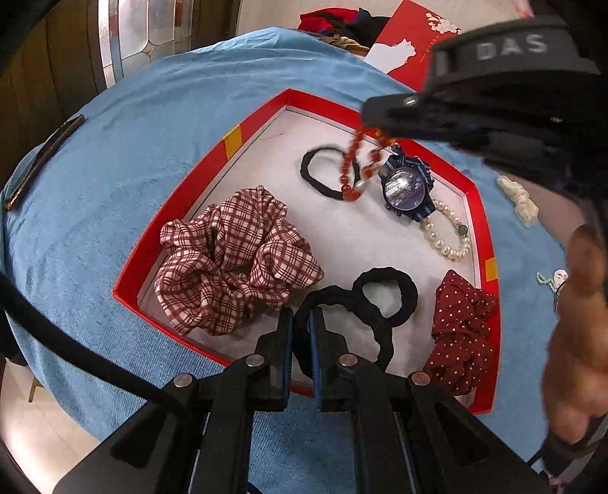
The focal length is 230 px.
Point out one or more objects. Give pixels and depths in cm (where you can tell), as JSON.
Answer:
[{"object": "red tray", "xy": [150, 248], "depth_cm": 10.7}, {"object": "watch", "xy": [407, 188], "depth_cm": 17.2}, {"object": "black hair tie", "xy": [343, 301]}]

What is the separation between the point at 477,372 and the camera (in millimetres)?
114

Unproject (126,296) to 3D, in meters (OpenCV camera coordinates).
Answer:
(-0.089, 0.021, 0.093)

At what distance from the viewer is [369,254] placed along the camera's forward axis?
163mm

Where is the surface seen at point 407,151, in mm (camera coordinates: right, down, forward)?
(124, -121, 235)

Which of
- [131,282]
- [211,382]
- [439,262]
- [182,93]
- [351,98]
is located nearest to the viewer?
[211,382]

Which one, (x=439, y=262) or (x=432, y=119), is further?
(x=439, y=262)

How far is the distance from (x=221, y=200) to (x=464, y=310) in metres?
0.19

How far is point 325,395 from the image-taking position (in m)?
0.07

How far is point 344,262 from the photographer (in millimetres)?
155

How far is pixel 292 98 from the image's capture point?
22.4 cm

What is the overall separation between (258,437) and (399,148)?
0.24 metres

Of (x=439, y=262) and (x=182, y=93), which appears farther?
(x=182, y=93)

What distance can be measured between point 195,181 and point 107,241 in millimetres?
78

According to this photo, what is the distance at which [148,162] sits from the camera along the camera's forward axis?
0.16m

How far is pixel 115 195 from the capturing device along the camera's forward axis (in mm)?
136

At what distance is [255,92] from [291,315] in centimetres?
27.5

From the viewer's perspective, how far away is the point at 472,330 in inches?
5.15
